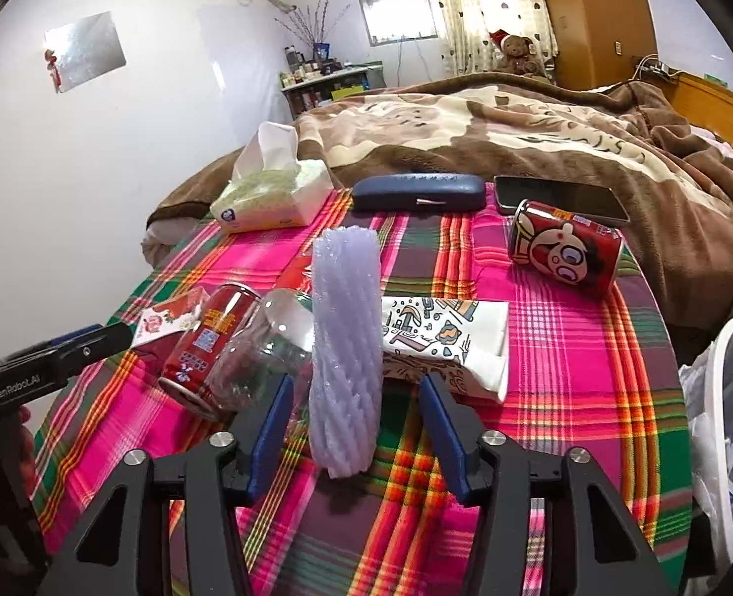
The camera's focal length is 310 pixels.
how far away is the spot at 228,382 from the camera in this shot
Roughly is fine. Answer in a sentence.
It's 6 in away.
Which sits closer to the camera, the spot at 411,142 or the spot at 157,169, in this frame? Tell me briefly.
The spot at 411,142, I think.
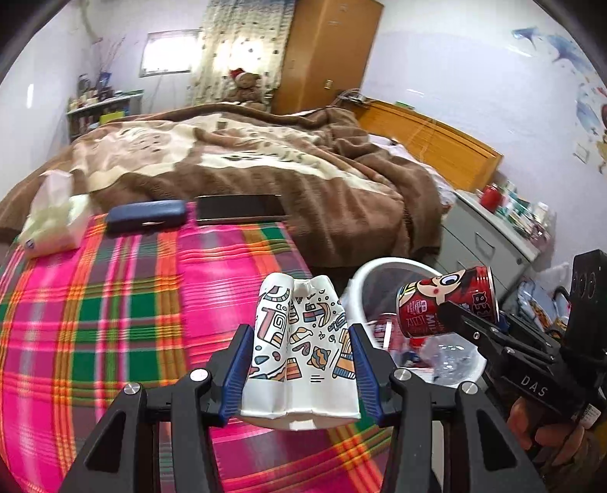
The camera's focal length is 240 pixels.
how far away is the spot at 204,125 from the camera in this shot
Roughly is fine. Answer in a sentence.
It's 45 in away.
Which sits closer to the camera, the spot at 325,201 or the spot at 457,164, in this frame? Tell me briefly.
The spot at 325,201, I think.
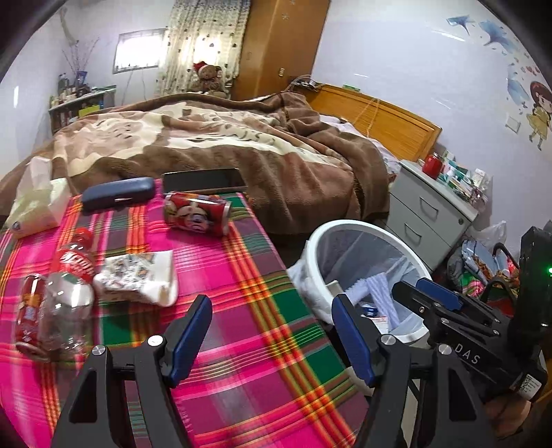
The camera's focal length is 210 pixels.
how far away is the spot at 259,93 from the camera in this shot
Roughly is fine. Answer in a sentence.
It's 62 in away.
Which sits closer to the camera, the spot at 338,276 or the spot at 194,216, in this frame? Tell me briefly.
The spot at 194,216, I think.
